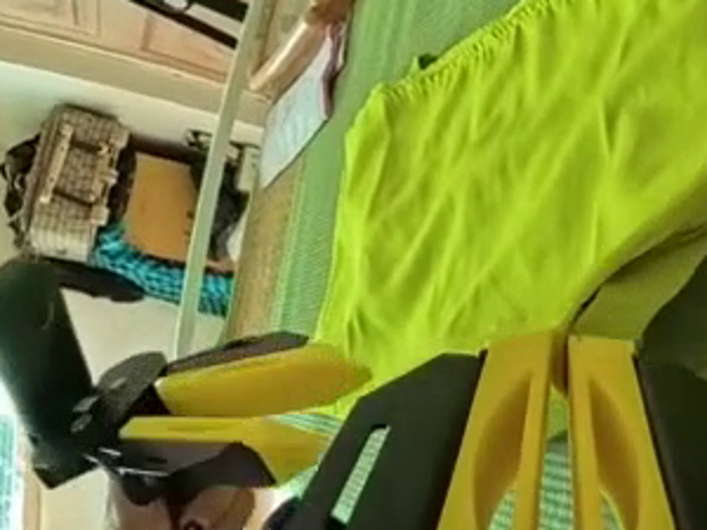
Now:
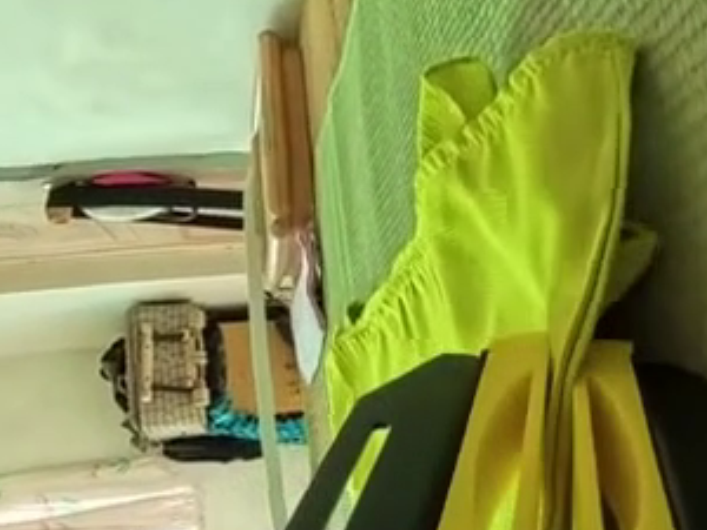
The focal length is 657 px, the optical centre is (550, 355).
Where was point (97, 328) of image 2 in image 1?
[11, 122]
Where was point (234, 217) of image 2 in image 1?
[224, 27]
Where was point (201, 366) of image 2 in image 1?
[108, 185]
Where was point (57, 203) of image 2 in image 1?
out of view
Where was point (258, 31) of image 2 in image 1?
out of view
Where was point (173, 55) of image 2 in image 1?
out of view
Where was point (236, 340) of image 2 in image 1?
[150, 174]
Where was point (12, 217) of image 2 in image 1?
out of view
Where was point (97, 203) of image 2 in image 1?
out of view
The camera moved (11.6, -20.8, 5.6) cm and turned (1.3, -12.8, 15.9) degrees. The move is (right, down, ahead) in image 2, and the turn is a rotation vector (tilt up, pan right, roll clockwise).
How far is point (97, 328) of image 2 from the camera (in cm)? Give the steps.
Same point in image 1: (11, 122)
Lens distortion: too large to triangulate
Depth by eye ≈ 247.5 cm
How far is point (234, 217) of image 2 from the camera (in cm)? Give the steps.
Same point in image 1: (224, 27)
Lens distortion: too large to triangulate
Depth by eye ≈ 140.6 cm
